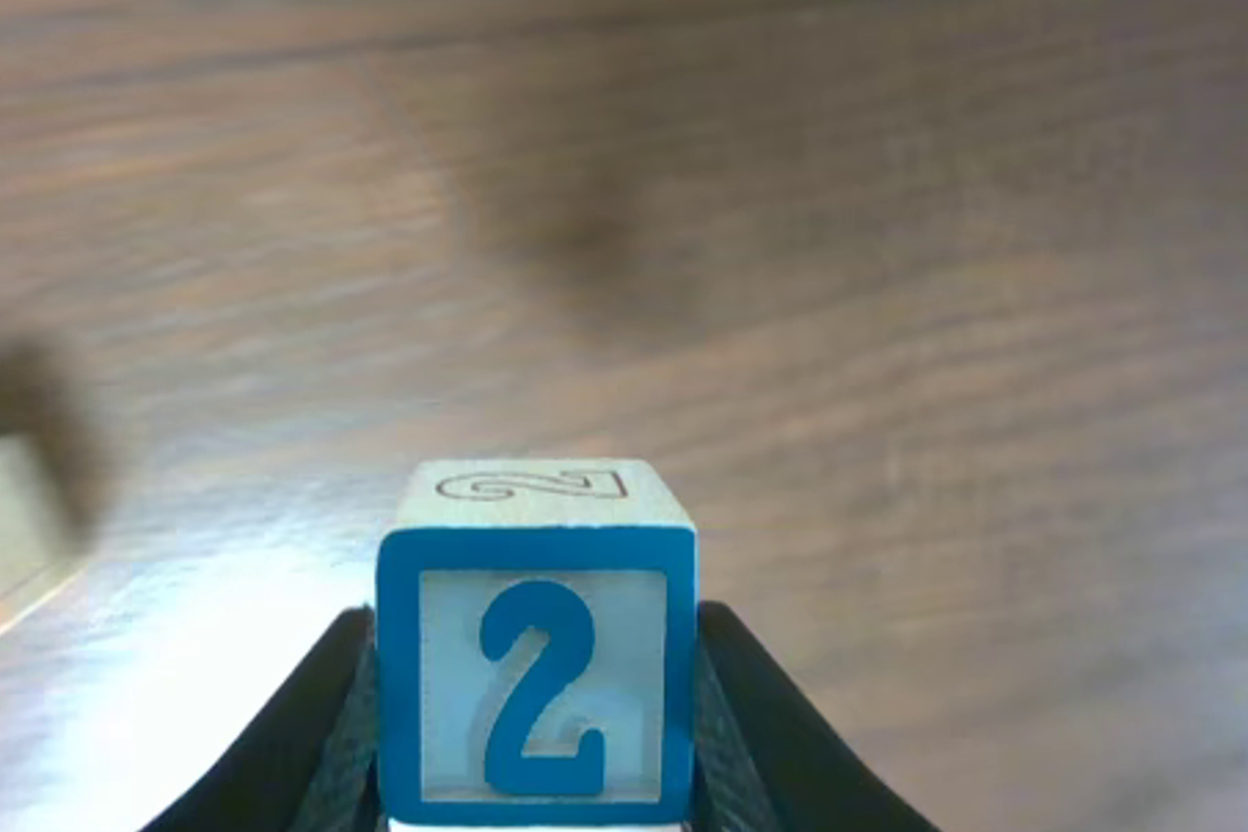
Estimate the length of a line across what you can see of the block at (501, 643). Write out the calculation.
True span ≈ 2.8 cm
Edges: (378, 643), (692, 643)
Span in the image = 692 - 378 = 314 px
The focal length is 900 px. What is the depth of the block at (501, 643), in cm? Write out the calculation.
Distance from the camera = focal length · true span / span in the image = 900 · 2.8 / 314 = 8.0 cm
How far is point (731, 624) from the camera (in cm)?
8.5
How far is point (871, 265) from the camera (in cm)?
16.6
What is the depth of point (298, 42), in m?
0.161
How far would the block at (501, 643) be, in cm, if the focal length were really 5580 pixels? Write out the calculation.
Distance from the camera = focal length · true span / span in the image = 5580 · 2.8 / 314 = 49.8 cm
